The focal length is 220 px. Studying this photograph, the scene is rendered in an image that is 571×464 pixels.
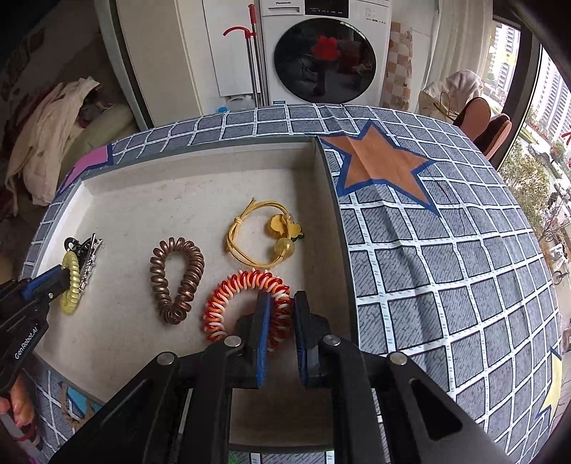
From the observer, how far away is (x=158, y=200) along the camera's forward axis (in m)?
0.188

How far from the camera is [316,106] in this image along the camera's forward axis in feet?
0.908

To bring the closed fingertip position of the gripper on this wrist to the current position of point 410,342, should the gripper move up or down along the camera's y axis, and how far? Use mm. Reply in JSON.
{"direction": "down", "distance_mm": 27}

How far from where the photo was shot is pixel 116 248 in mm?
162

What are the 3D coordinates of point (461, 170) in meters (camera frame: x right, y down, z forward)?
(0.239, -0.096, 0.202)

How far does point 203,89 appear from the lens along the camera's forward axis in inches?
29.81

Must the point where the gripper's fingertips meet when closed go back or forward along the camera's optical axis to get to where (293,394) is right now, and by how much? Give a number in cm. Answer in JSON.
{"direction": "back", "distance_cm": 2.6}

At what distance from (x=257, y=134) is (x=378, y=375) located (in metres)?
0.262

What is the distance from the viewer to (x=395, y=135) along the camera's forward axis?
23.1cm

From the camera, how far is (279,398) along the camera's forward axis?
0.333 ft

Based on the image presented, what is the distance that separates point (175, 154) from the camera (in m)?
0.181

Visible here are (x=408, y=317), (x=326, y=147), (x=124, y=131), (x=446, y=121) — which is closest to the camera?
(x=408, y=317)

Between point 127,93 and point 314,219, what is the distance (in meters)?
1.095

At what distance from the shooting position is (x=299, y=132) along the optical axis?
0.240 metres

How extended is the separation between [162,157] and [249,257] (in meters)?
0.137

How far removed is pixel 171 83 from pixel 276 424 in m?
1.036

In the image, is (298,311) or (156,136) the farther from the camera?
(156,136)

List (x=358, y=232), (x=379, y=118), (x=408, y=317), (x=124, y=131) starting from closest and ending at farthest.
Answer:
1. (x=408, y=317)
2. (x=358, y=232)
3. (x=379, y=118)
4. (x=124, y=131)

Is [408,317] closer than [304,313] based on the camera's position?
No

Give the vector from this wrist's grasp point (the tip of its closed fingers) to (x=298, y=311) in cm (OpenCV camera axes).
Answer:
(0.8, -0.5, -3.1)

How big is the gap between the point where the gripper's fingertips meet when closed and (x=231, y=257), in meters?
0.050

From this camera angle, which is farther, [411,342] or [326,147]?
[326,147]

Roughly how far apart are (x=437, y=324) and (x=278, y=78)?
115.3 cm

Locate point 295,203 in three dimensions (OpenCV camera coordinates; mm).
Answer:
(13, -32, 174)

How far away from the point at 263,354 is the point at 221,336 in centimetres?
5.2

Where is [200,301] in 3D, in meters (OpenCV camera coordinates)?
(-0.052, 0.038, 0.135)

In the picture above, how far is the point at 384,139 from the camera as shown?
0.228 m
